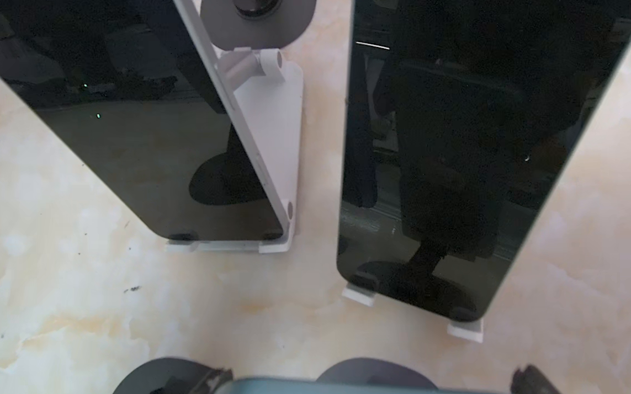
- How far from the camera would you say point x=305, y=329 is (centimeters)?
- 20 cm
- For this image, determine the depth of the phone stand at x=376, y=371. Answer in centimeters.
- 19 cm
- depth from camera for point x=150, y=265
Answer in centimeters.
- 23 cm
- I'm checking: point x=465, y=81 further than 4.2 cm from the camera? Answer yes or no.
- Yes
